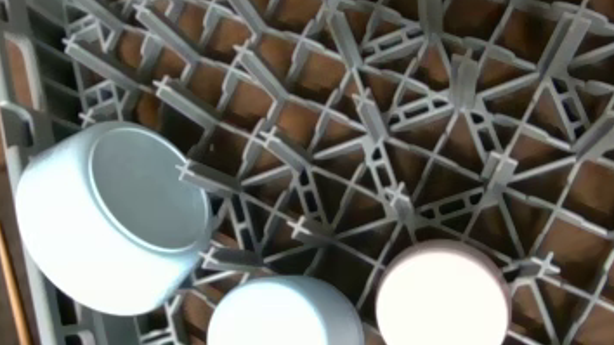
the bowl at (113, 219), width
(Unit: centimeters) Just the number.
10.1
